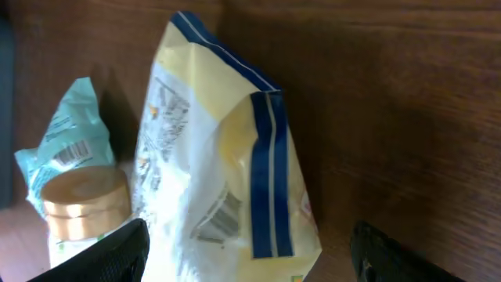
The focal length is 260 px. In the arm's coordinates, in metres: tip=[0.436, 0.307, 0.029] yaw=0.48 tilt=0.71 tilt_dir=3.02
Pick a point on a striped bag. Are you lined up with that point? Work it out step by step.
Striped bag: at (228, 157)
Going straight down, the gripper lands at: (293, 206)
Gap right in the image: about -0.005 m
Gap up in the image: about 0.029 m
Image right, in the arm's axes = (cos(yaw), sin(yaw)) = (cos(0.48), sin(0.48)) = (0.887, 0.462)
Image up, in the arm's axes = (-sin(yaw), cos(yaw)) = (-0.462, 0.887)
Move = gap right * image right + gap up * image up = -0.005 * (0.887, 0.462) + 0.029 * (-0.462, 0.887) = (-0.018, 0.023) m
Target = tip + move = (0.436, 0.307) + (-0.018, 0.023) = (0.418, 0.330) m
Distance to move = sqrt((-0.018)^2 + 0.023^2) = 0.029 m
Lined up (within 0.02 m)? 0.029 >= 0.02, so no
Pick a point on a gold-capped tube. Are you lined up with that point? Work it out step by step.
Gold-capped tube: at (82, 203)
Going straight down, the gripper lands at: (293, 206)
Gap right in the image: about -0.120 m
Gap up in the image: about -0.008 m
Image right, in the arm's axes = (cos(yaw), sin(yaw)) = (cos(0.48), sin(0.48)) = (0.887, 0.462)
Image up, in the arm's axes = (-sin(yaw), cos(yaw)) = (-0.462, 0.887)
Move = gap right * image right + gap up * image up = -0.120 * (0.887, 0.462) + (-0.008) * (-0.462, 0.887) = (-0.103, -0.063) m
Target = tip + move = (0.436, 0.307) + (-0.103, -0.063) = (0.333, 0.244) m
Distance to move = sqrt((-0.103)^2 + (-0.063)^2) = 0.121 m
Lined up (within 0.02 m)? 0.121 >= 0.02, so no
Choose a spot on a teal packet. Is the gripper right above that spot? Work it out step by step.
Teal packet: at (66, 145)
Going straight down, the gripper lands at: (293, 206)
Gap right in the image: about -0.173 m
Gap up in the image: about 0.026 m
Image right, in the arm's axes = (cos(yaw), sin(yaw)) = (cos(0.48), sin(0.48)) = (0.887, 0.462)
Image up, in the arm's axes = (-sin(yaw), cos(yaw)) = (-0.462, 0.887)
Move = gap right * image right + gap up * image up = -0.173 * (0.887, 0.462) + 0.026 * (-0.462, 0.887) = (-0.165, -0.057) m
Target = tip + move = (0.436, 0.307) + (-0.165, -0.057) = (0.271, 0.250) m
Distance to move = sqrt((-0.165)^2 + (-0.057)^2) = 0.175 m
Lined up (within 0.02 m)? 0.175 >= 0.02, so no
